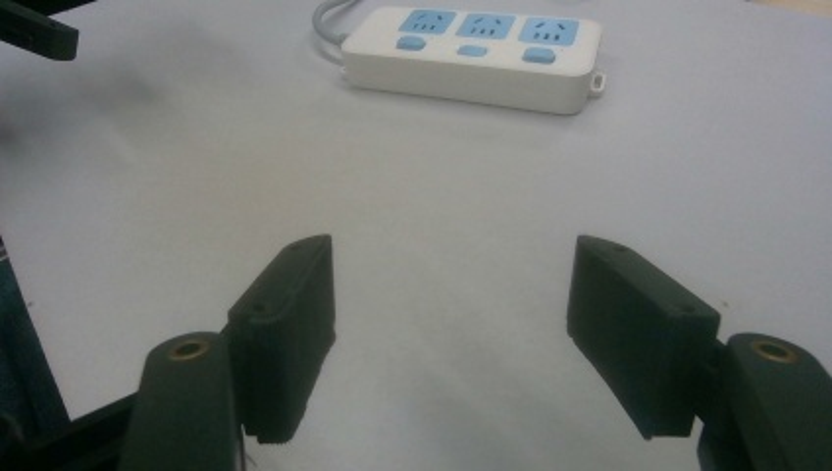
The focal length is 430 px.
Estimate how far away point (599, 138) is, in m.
0.252
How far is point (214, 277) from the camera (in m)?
0.216
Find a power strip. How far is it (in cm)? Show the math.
Location: (503, 59)
Edge pixels: (342, 48), (594, 68)
Size in pixels = √((594 - 342)² + (68 - 48)²) = 253 px
Actual size ≈ 16.3 cm
Distance = focal length × actual size / size in pixels = 430 × 16.3 / 253 = 27.7 cm
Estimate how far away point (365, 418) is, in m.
0.166
